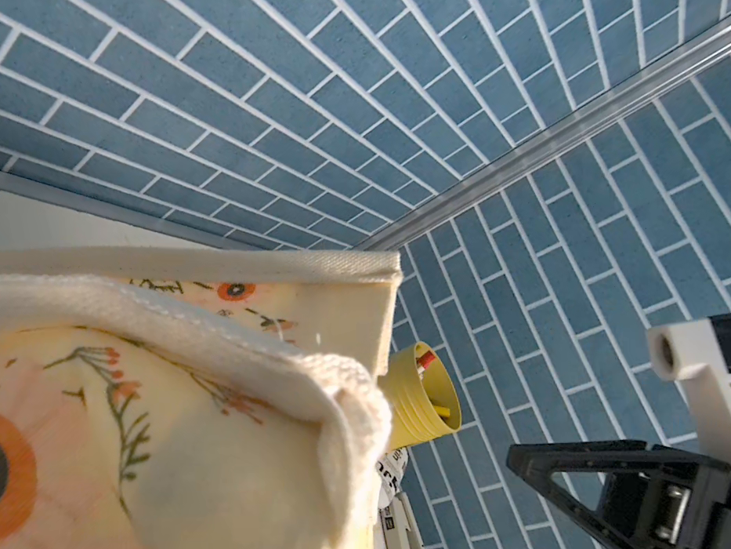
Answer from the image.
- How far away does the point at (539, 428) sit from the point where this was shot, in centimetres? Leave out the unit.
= 85.5
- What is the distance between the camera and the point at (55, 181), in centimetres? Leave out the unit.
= 49.1
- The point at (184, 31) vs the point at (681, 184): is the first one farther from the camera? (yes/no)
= No
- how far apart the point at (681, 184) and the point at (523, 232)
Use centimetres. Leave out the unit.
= 18.4
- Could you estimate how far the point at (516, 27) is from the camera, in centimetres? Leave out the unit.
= 62.4
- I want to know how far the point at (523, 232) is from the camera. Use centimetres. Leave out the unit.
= 89.8
